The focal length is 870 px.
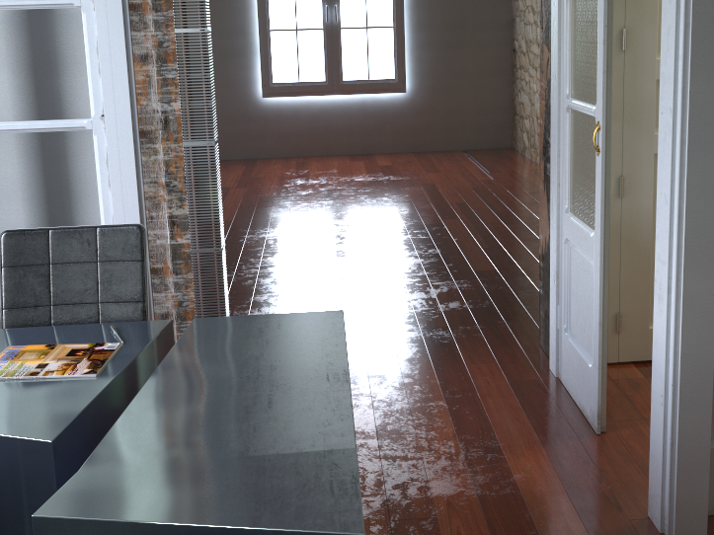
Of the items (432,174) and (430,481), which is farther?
(432,174)

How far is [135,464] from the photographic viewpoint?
1.79 m

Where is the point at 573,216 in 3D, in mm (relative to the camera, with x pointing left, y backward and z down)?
(-839, -3360, -196)

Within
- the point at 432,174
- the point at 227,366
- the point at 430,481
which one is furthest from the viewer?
the point at 432,174

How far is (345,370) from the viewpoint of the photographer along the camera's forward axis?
7.18ft

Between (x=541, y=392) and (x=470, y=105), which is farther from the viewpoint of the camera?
(x=470, y=105)

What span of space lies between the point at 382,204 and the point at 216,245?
401 cm

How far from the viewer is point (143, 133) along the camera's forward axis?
3131 mm

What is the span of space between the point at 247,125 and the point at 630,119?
6635mm

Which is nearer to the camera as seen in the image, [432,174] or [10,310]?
[10,310]

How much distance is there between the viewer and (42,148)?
11.4 feet

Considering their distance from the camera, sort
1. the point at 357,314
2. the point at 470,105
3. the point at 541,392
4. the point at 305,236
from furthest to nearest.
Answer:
the point at 470,105, the point at 305,236, the point at 357,314, the point at 541,392

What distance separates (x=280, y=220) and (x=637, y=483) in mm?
4255

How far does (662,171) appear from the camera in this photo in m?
2.38

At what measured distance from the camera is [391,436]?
10.8 feet

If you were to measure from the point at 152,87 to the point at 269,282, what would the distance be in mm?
2231

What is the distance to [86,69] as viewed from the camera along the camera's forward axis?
341 centimetres

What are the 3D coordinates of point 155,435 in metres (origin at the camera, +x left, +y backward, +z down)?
(0.42, -1.90, 0.35)

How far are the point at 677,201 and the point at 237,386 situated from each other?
4.11 feet

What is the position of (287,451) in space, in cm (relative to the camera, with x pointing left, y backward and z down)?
(14, -181, 37)

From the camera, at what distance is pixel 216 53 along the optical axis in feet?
30.8

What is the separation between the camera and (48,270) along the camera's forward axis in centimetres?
267

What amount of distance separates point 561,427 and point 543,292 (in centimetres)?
81
